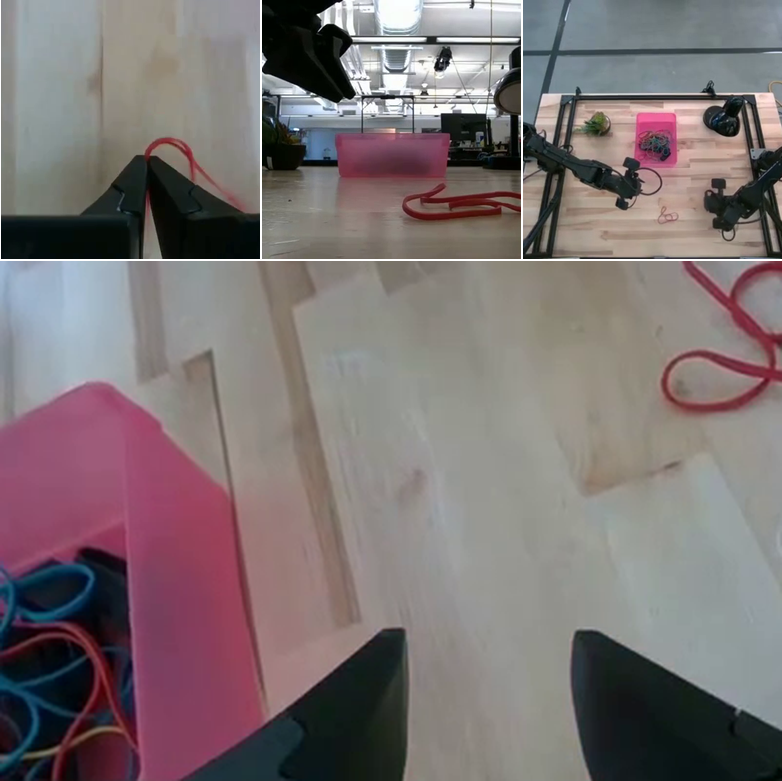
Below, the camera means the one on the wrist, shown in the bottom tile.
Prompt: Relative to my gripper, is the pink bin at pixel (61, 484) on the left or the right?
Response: Left.

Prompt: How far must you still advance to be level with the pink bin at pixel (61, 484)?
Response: 15.0 centimetres.

